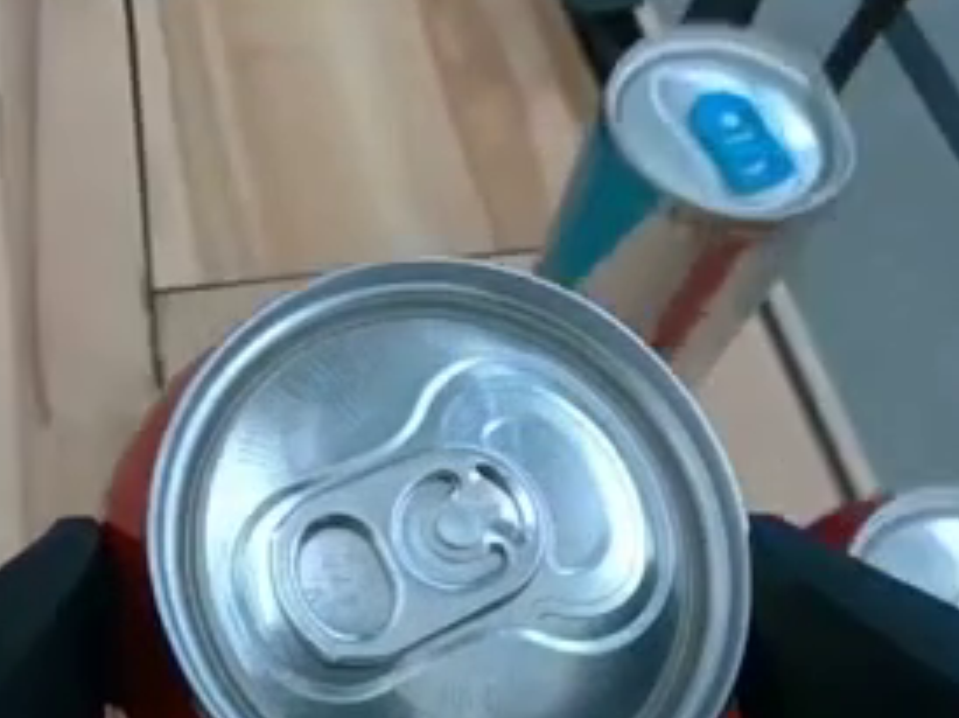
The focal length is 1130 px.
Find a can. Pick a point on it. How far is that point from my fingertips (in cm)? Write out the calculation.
Where the fingertips would meet: at (435, 560), depth ≈ 10.9 cm
Can: at (425, 516), depth ≈ 9.8 cm
Ahead = object depth − fingertip depth = 9.8 − 10.9 = -1.1 cm
Right of the fingertips ≈ -0.2 cm
Down from the fingertips ≈ -0.6 cm
Total distance = √(ahead² + right² + down²) = √((-1.1)² + (-0.2)² + (-0.6)²) = 1.3 cm
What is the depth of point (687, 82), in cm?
24.0
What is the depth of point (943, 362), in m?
1.46
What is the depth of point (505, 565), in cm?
9.7
